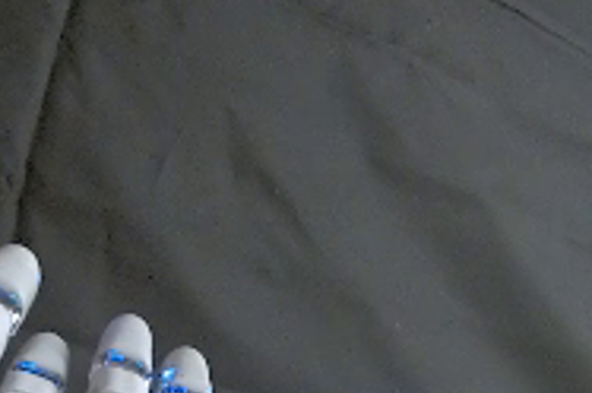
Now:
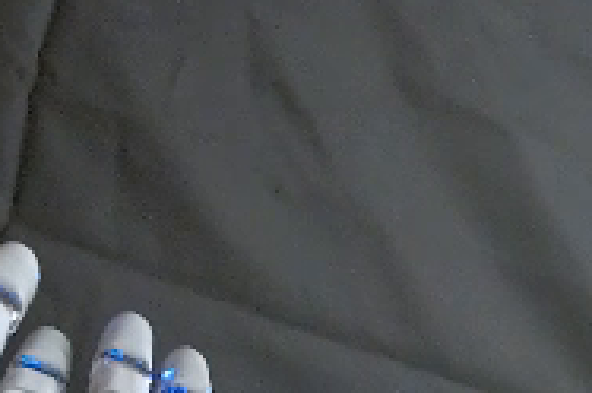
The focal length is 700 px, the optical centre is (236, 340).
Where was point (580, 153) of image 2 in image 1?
[555, 218]
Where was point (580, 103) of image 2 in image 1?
[551, 170]
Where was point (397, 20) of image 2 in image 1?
[368, 105]
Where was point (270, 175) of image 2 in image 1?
[255, 259]
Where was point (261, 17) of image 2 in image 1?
[238, 111]
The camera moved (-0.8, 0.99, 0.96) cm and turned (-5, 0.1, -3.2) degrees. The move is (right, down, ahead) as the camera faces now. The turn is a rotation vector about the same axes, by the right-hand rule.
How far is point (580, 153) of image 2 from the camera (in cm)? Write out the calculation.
Same point in image 1: (555, 218)
Lens distortion: small, but non-square pixels can throw off triangulation
Depth ≈ 61.0 cm
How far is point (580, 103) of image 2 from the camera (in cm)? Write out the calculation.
Same point in image 1: (551, 170)
Lens distortion: small, but non-square pixels can throw off triangulation
Depth ≈ 60.8 cm
